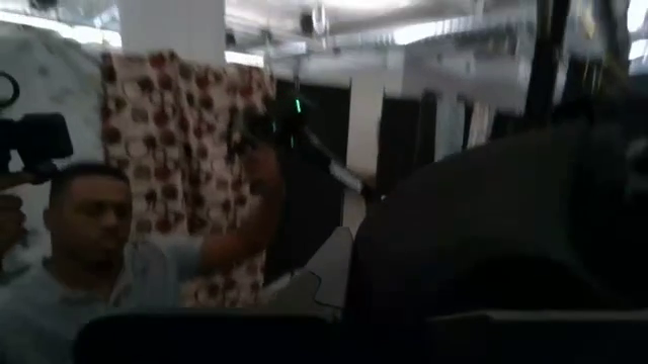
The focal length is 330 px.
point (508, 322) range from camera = 3.6 centimetres
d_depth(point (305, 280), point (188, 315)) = 3.3 centimetres
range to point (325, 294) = 6.3 centimetres
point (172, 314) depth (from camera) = 3.4 centimetres
